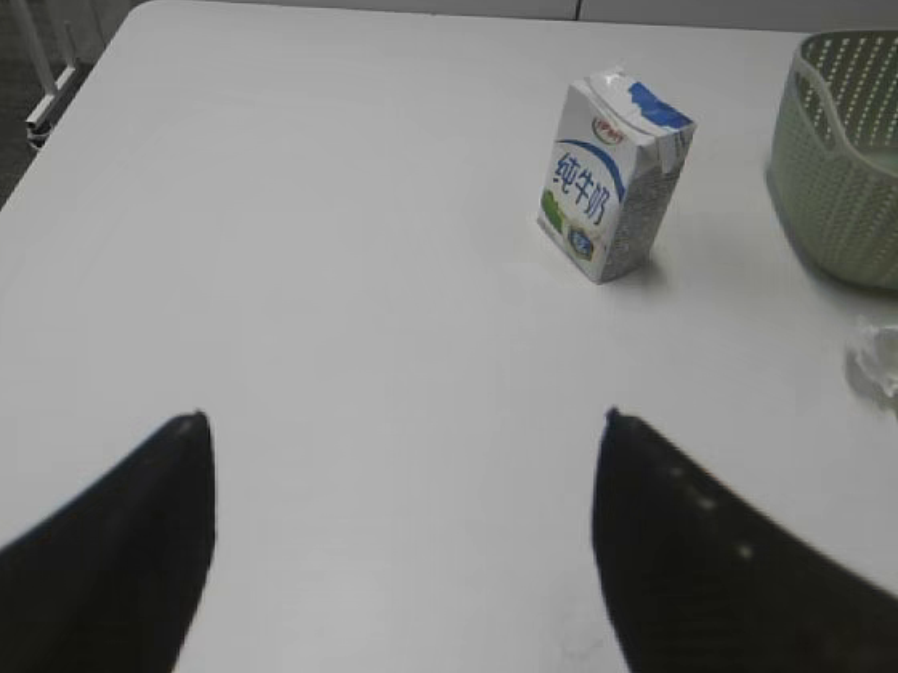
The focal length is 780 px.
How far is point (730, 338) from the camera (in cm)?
45.1
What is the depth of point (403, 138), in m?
0.587
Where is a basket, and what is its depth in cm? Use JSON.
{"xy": [837, 162], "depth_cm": 43.4}
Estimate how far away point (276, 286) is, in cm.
47.5
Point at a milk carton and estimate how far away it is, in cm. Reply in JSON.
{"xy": [610, 177], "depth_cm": 43.6}
